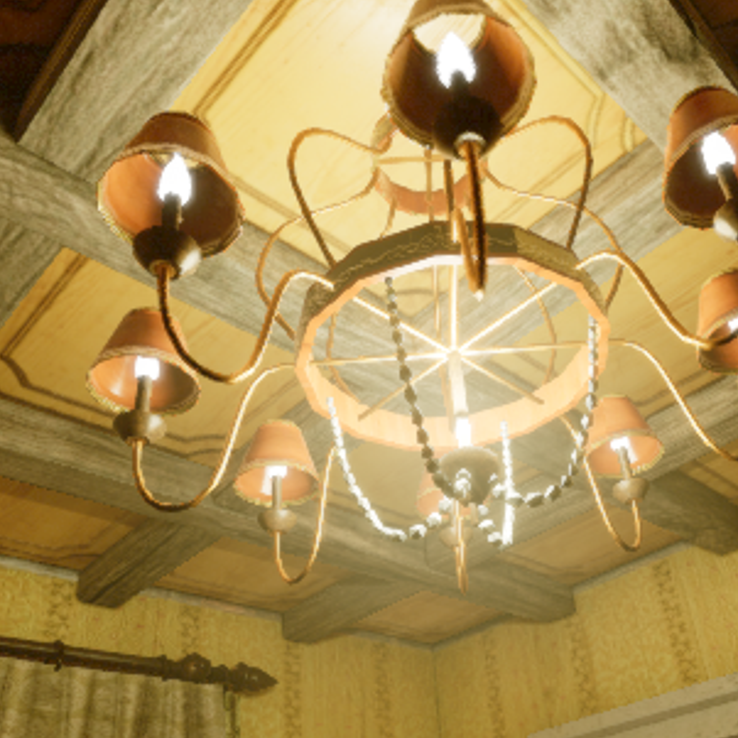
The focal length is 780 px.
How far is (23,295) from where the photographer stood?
1.62 m

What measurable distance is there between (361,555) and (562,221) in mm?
1446

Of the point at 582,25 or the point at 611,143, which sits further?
the point at 611,143

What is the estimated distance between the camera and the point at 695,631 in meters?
2.76

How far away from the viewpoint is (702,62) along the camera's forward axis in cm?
122

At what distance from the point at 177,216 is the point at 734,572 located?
2565 millimetres

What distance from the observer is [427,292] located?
1800mm

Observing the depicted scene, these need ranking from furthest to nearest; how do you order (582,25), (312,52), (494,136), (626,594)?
(626,594) > (312,52) > (582,25) > (494,136)

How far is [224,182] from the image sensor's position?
1008 millimetres

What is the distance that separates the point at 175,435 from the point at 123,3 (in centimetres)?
126

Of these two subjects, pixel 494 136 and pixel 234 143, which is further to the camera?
pixel 234 143

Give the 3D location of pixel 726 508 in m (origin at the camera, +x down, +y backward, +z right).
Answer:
(0.51, -2.66, 1.30)

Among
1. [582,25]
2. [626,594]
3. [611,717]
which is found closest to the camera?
[582,25]

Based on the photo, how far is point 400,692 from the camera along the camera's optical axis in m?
3.51

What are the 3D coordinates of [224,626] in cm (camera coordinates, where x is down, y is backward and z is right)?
(104, -312, -56)

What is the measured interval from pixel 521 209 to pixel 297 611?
86.7 inches

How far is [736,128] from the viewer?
987 mm

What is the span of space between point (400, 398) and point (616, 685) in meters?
1.81

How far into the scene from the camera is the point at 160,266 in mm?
885

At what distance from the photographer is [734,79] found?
4.12 feet

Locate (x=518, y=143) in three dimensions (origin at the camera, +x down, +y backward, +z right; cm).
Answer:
(-41, -149, 29)

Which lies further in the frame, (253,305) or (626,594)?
(626,594)

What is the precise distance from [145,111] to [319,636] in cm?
249
